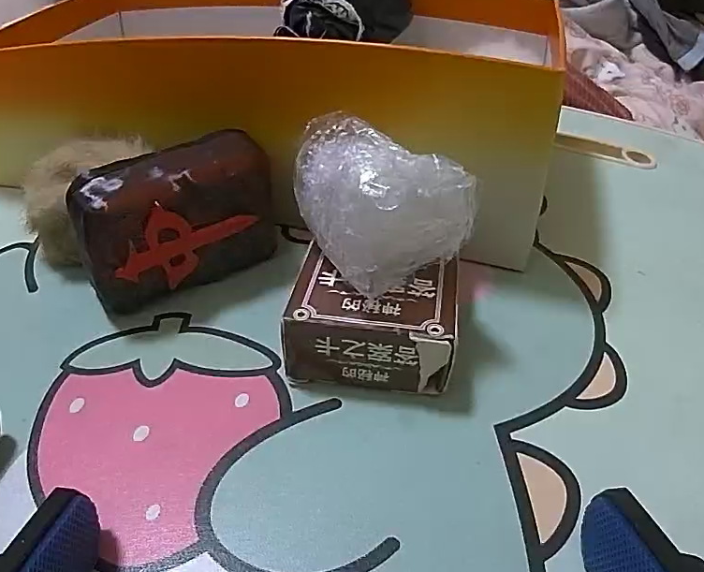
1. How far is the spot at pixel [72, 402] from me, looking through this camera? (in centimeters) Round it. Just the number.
13
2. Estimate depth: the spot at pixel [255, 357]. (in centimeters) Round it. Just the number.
15
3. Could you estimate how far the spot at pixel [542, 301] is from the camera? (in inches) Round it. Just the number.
7
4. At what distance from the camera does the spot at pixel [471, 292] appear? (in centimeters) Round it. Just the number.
17
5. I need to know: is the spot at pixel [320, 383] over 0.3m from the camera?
Nope
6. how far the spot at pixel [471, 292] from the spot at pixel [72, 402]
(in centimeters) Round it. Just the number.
12
